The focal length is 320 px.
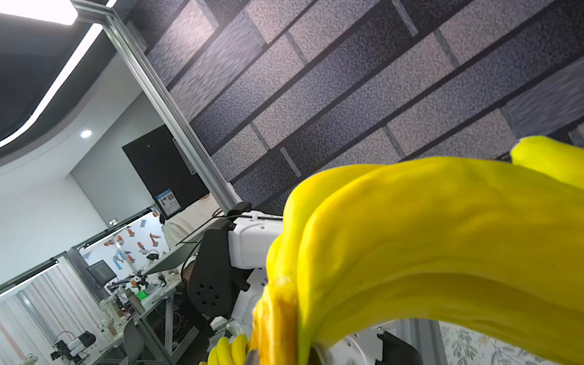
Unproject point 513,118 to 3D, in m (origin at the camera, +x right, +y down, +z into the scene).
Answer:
(0.390, -0.105, 0.582)

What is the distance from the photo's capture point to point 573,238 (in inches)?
3.95

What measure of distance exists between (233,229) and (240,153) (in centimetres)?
37.8

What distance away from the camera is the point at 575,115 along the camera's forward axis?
55.8cm

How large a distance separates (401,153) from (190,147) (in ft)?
1.533

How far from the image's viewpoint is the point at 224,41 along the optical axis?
664 millimetres

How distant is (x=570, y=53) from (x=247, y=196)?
0.638m

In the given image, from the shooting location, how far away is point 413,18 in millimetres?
573

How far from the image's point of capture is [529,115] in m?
0.574

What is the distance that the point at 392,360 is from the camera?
391mm

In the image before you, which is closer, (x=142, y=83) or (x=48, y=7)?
(x=48, y=7)

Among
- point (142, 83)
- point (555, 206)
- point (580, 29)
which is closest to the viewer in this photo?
point (555, 206)

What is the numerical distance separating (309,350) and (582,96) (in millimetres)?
688

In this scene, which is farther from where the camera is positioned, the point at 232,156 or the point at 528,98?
the point at 232,156

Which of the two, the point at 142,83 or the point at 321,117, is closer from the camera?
the point at 321,117

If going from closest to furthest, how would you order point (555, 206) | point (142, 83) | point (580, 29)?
1. point (555, 206)
2. point (580, 29)
3. point (142, 83)

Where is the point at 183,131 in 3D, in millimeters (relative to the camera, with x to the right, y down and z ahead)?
(-255, -110, 732)

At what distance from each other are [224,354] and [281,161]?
44.0 cm

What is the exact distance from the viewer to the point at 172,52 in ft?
2.302

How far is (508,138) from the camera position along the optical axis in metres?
0.589

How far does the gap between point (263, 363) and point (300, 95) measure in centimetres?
61.5

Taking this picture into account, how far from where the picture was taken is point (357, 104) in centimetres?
63.4

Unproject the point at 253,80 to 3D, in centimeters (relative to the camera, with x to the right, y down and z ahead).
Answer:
(-8.2, -20.1, 67.1)
